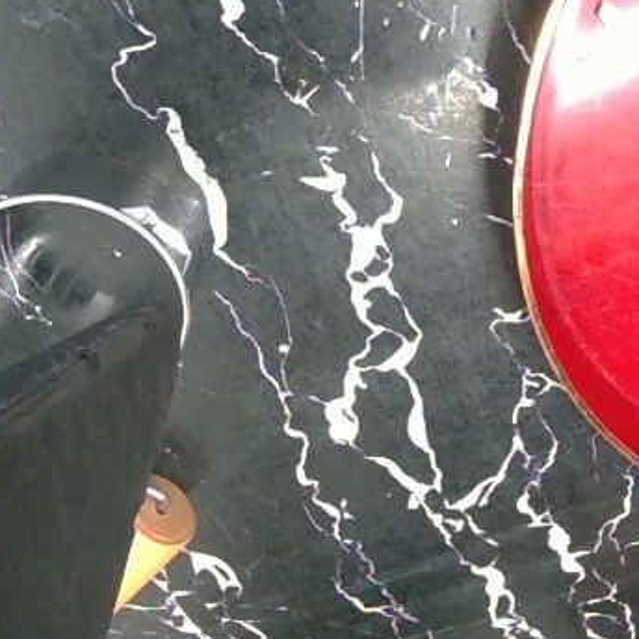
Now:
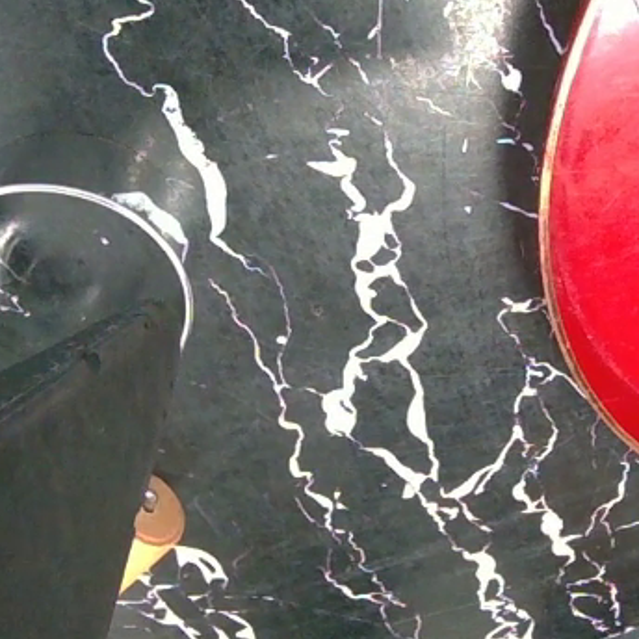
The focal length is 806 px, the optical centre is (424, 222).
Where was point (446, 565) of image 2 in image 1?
[455, 579]
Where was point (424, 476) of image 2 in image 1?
[428, 486]
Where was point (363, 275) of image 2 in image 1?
[358, 286]
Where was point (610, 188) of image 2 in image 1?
[590, 199]
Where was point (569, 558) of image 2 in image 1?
[579, 575]
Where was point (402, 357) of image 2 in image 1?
[399, 367]
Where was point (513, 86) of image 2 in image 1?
[490, 103]
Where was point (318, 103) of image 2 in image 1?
[308, 122]
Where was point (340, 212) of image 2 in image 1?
[333, 225]
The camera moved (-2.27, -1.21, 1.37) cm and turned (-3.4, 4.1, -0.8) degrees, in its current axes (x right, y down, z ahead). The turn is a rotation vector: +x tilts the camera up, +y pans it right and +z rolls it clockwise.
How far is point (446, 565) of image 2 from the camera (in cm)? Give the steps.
Match in image 1: (455, 579)
Lens distortion: small
With the camera's turn undone = (455, 579) rotated by (3.4, -4.1, 0.8) degrees = (393, 523)
Shift in x = 393 - 446 = -53 px
Pixels from centre = 393 - 424 = -31 px
Depth = (focal length * move right - pixels from centre * move ahead) / shift = (806 * (-2.27) - (-31) * 1.37) / (-53) = (-1829.62 - (-42.47)) / (-53) = -1787.15 / (-53) = 33.7 cm
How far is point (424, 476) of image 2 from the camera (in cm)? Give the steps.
Match in image 1: (428, 486)
Lens distortion: small
With the camera's turn undone = (428, 486) rotated by (3.4, -4.1, 0.8) degrees = (367, 434)
Shift in x = 367 - 424 = -57 px
Pixels from centre = 367 - 424 = -57 px
Depth = (focal length * move right - pixels from centre * move ahead) / shift = (806 * (-2.27) - (-57) * 1.37) / (-57) = (-1829.62 - (-78.09)) / (-57) = -1751.53 / (-57) = 30.7 cm
